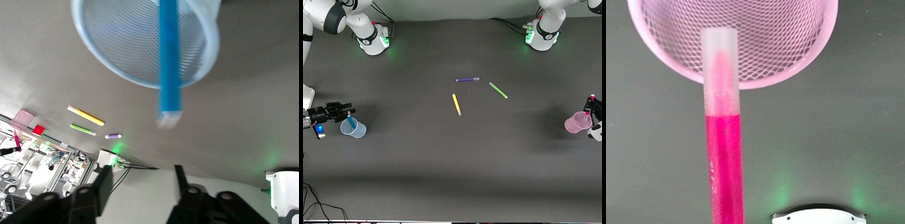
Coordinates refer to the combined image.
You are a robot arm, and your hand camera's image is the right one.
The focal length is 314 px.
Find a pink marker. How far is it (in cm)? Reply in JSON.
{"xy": [724, 164], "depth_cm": 13.1}
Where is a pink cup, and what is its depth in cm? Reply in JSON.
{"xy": [788, 33], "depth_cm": 17.2}
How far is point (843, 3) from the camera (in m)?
0.232
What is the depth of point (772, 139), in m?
0.399
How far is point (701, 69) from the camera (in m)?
0.168
